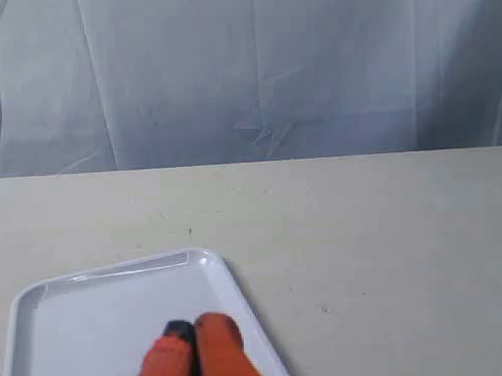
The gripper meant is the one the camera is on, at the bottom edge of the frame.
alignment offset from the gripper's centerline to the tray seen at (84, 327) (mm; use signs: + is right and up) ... (-89, -162)
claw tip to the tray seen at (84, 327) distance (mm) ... 330
